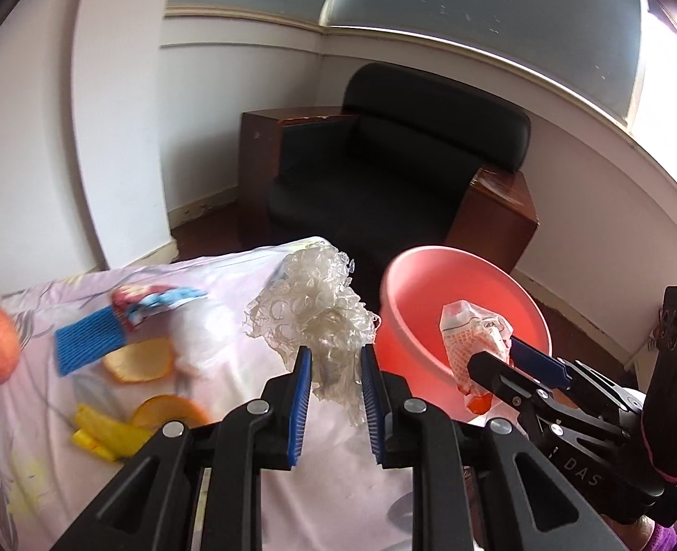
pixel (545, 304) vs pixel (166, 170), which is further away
pixel (545, 304)
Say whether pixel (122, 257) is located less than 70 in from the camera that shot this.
yes
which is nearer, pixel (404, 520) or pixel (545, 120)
pixel (404, 520)
